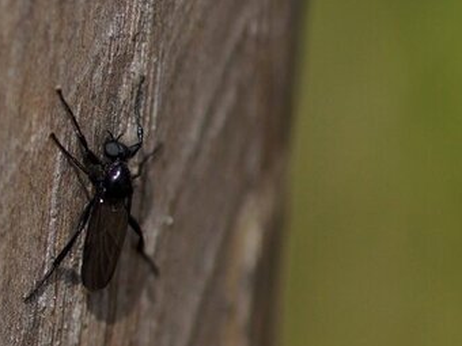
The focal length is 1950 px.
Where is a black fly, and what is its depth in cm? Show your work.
Pixel: (103, 205)
Edge pixels: (93, 289), (141, 78)
Apparent size = sqrt((141 - 93)^2 + (289 - 78)^2) = 216 px
Physical size: about 1.6 cm
Distance = focal length * physical size / apparent size = 1950 * 1.6 / 216 = 14.4 cm
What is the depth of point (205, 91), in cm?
15.2
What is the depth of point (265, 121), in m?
0.166
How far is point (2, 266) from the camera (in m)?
0.122
